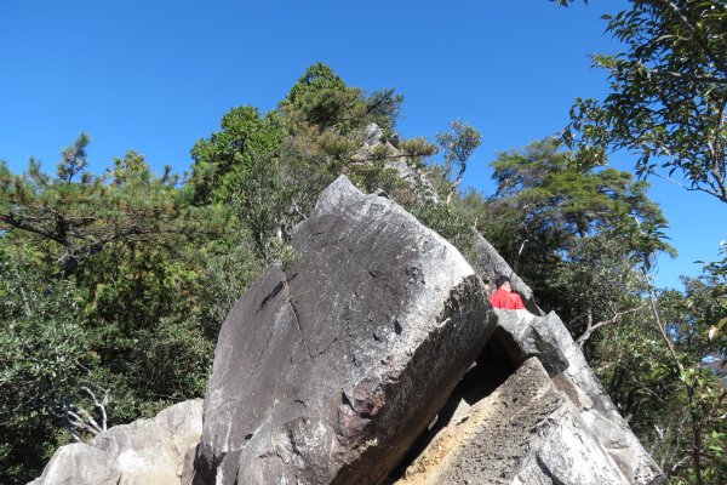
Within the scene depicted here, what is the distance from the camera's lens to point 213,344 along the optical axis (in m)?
13.7

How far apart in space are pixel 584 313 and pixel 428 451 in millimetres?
17452

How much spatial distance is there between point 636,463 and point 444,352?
11.2 ft

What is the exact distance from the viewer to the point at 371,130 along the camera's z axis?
2627cm

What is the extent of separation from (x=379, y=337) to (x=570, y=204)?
2255 centimetres

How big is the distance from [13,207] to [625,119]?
11.6 metres

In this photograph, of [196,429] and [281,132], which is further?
[281,132]

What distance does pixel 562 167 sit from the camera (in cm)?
2834

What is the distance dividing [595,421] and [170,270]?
11731 millimetres

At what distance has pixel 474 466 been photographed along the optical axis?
610 cm

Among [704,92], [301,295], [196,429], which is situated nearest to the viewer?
[704,92]

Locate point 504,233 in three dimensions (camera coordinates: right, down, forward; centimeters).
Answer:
(681, -44, 2727)

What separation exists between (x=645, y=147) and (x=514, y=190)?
80.3 ft

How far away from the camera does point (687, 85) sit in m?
4.78

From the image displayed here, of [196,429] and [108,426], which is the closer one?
[196,429]

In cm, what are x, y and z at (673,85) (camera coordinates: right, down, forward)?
(262, -133, 477)

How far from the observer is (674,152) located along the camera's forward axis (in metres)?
5.18

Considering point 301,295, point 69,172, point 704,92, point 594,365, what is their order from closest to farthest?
point 704,92
point 301,295
point 69,172
point 594,365

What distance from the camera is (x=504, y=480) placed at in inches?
217

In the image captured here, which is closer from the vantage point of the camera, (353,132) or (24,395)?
(24,395)

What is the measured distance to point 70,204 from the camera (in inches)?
471

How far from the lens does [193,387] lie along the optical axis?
13.6 m

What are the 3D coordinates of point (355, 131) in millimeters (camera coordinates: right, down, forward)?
(-334, -4698, 23938)
